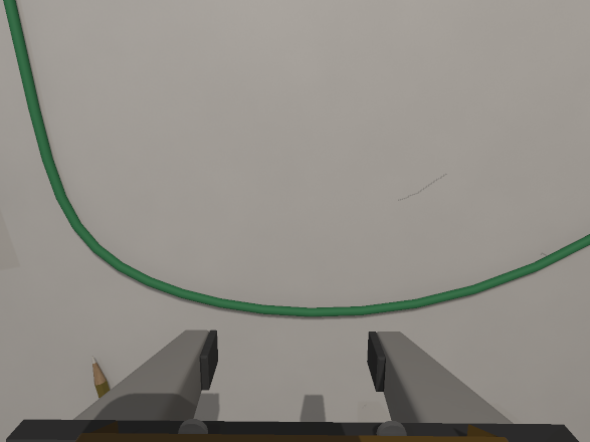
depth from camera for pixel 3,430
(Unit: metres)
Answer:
0.240 m
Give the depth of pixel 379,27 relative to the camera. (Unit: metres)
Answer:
0.194 m
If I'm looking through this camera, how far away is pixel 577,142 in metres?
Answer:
0.211 m
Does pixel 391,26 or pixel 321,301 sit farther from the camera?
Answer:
pixel 321,301
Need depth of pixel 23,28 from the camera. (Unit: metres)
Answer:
0.188 m
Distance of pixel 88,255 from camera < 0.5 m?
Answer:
yes
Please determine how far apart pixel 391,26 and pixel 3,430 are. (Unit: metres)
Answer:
0.297 m
